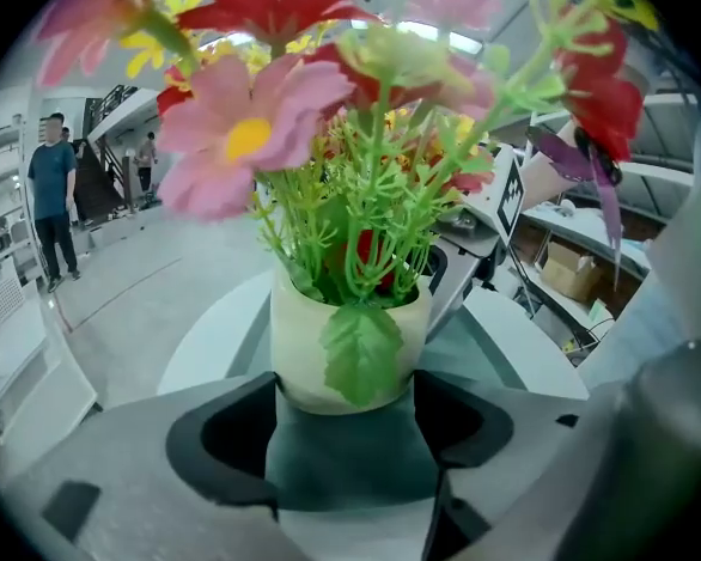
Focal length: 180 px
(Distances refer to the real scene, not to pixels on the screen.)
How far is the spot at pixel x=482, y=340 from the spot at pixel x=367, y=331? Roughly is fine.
0.19 metres.

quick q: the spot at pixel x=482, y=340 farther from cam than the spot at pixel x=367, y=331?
Yes.

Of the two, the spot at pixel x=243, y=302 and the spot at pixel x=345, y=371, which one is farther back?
The spot at pixel x=243, y=302.

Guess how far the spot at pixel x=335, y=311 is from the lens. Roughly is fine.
0.07 metres.

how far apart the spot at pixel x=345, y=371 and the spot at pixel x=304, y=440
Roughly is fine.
0.06 metres.

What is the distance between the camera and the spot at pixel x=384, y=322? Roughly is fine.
0.07 metres.

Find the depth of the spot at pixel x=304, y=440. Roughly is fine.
0.08 metres.

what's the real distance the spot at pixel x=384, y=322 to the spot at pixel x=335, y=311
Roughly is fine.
0.02 metres.

